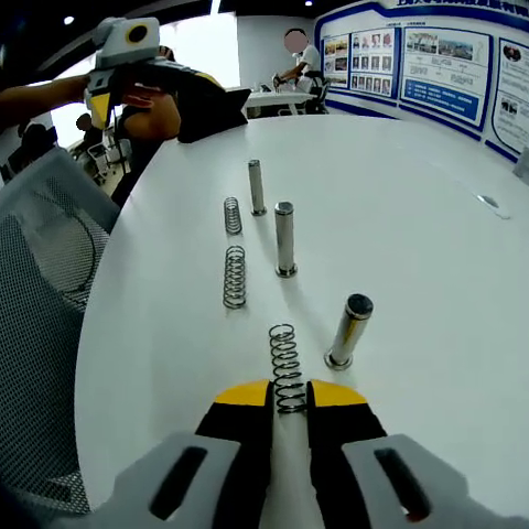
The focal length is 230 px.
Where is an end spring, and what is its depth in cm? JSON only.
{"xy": [285, 370], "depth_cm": 12.7}
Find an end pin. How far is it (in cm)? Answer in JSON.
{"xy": [348, 328], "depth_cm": 9.4}
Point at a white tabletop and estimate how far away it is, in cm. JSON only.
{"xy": [464, 332], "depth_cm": 13.6}
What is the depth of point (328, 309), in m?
0.156
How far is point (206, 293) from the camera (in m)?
0.166
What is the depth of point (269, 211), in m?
0.242
